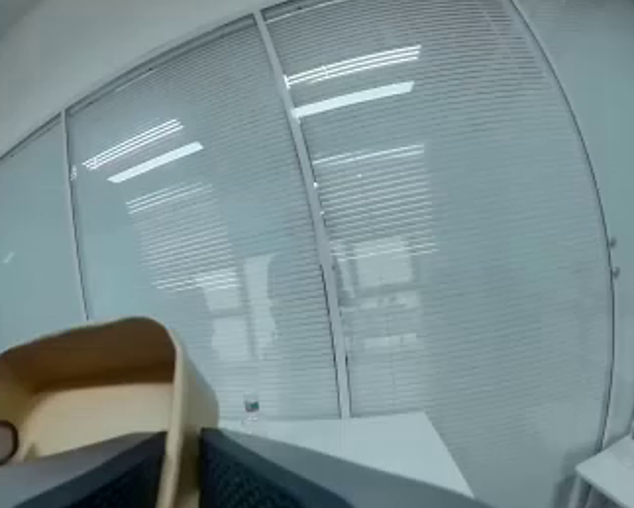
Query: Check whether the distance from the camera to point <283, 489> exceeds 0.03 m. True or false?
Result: true
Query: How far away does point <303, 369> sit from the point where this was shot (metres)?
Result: around 1.022 m
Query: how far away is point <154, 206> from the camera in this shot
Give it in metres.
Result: around 1.079 m
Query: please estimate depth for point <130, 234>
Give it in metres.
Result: around 1.071 m
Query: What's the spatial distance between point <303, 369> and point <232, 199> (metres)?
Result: around 0.673 m
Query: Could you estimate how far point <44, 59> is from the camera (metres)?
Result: around 1.145 m
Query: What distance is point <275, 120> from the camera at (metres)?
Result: around 1.087 m
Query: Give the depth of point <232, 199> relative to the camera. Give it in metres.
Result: around 1.075 m
